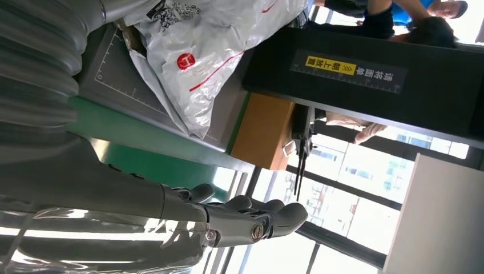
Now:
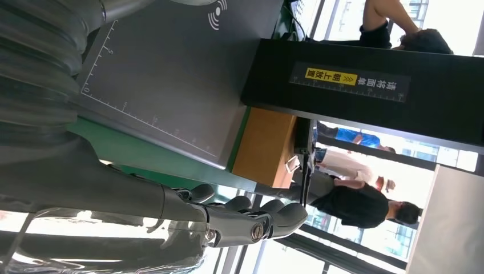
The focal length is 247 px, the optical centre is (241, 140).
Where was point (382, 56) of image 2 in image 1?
[383, 47]
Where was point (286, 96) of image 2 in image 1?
[286, 83]
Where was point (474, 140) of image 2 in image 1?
[464, 132]
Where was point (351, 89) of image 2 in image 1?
[349, 79]
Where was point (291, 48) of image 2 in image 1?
[294, 36]
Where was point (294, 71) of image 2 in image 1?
[295, 58]
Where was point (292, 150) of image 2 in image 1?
[290, 135]
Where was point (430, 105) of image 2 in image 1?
[423, 98]
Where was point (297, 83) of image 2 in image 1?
[297, 71]
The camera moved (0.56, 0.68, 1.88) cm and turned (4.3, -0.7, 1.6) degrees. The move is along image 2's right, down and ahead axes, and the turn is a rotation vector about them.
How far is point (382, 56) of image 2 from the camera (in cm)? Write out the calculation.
Same point in image 1: (383, 47)
Lens distortion: small
Without the rotation = (383, 47) rotated by (-4.3, 0.7, -1.6) degrees = (381, 63)
Disparity in y = 63 − 56 = 7 px, too small to triangulate
Depth ≈ 43.3 cm
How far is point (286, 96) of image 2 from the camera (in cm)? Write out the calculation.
Same point in image 1: (286, 83)
Lens distortion: small
Without the rotation = (286, 83) rotated by (-4.3, 0.7, -1.6) degrees = (287, 101)
Disparity in y = 101 − 96 = 5 px, too small to triangulate
Depth ≈ 47.7 cm
